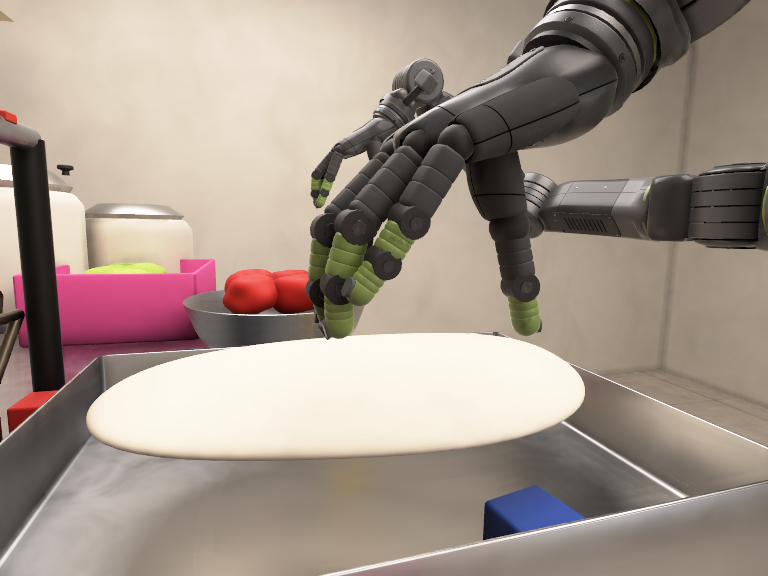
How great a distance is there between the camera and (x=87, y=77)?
2.281m

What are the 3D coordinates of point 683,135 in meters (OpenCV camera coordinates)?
(2.211, -1.126, 3.297)

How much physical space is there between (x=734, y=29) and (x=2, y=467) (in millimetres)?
4106

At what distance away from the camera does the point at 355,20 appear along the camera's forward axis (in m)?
2.585

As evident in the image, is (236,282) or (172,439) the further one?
(236,282)

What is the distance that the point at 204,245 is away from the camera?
99.84 inches

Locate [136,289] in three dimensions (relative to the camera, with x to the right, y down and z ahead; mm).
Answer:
(-490, 3, 884)

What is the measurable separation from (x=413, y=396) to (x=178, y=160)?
8.293 feet

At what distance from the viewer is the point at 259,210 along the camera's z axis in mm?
2588

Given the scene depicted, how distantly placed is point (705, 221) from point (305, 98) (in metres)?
2.401

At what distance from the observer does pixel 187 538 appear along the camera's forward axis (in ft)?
1.108

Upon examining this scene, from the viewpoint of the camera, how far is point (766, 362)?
2793 millimetres

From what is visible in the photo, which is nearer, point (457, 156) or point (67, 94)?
point (457, 156)

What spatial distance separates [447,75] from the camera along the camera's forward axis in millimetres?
2771

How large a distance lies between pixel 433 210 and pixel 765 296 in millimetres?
3522

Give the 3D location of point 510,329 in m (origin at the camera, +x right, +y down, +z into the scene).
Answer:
(0.888, 0.291, 3.135)

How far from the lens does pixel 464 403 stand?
32.6cm

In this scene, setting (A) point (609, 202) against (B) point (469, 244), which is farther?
(B) point (469, 244)

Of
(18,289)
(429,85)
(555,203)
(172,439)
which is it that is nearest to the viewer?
(172,439)

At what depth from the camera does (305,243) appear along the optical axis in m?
2.682

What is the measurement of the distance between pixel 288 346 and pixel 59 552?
22.9 cm

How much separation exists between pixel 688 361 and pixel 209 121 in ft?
11.913

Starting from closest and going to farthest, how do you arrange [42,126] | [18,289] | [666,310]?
1. [18,289]
2. [42,126]
3. [666,310]
